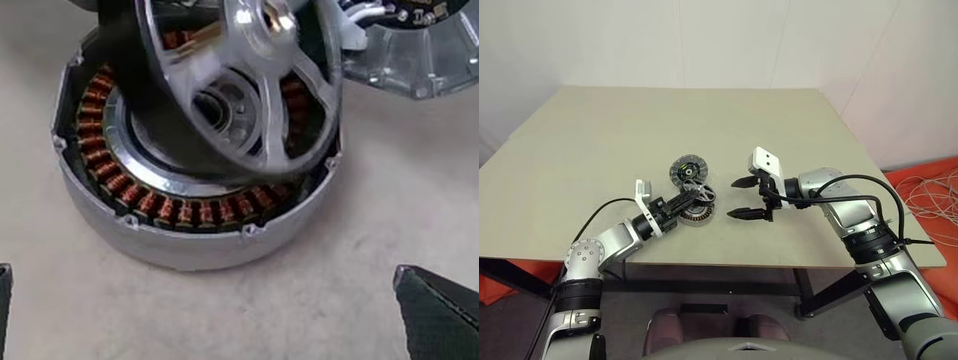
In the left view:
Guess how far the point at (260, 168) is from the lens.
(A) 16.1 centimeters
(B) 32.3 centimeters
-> A
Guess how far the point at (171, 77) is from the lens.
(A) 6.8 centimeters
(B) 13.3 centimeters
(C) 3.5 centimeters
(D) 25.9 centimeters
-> B
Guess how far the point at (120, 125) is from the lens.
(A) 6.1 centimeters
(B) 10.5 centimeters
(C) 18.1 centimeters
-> C
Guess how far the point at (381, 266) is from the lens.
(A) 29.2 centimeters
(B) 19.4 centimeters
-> B
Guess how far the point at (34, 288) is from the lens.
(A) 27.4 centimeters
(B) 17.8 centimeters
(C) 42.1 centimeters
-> B
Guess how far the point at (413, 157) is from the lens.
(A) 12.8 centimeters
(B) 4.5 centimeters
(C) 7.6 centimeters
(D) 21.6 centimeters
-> D
